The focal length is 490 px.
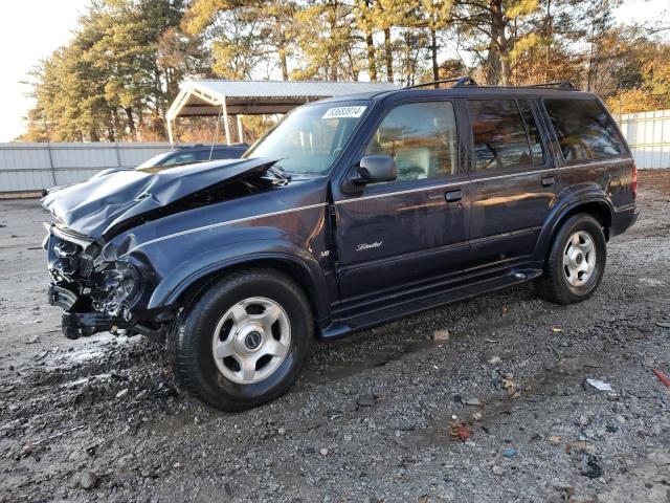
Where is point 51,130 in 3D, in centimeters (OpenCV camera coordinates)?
(-2753, -1176, 4766)

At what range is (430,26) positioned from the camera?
1945 centimetres

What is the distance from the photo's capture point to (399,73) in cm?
2694

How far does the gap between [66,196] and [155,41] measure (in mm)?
38644

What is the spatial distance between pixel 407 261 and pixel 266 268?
1.13 metres

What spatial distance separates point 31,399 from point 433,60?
25810 mm

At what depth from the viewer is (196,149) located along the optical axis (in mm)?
11703

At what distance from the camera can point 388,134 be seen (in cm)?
367

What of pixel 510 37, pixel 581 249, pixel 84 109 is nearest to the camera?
pixel 581 249

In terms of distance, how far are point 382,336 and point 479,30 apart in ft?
68.9

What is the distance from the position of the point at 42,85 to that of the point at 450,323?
49.8 meters

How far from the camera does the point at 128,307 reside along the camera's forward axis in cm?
275

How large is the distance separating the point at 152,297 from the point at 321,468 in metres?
1.32

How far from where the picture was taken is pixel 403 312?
3660mm

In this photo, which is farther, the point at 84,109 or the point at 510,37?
the point at 84,109

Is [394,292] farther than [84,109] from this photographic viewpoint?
No

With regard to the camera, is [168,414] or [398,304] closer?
[168,414]

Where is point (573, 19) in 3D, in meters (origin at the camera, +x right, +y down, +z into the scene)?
(10.89, -10.60, 22.41)

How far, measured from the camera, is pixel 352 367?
3.73 meters

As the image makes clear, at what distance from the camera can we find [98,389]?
11.5ft

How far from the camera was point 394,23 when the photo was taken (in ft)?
63.9

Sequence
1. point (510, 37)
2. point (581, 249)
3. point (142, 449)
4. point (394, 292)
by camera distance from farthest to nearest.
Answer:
point (510, 37) > point (581, 249) > point (394, 292) > point (142, 449)

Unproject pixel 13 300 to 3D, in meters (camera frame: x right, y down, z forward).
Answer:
(-3.86, 0.58, 5.88)
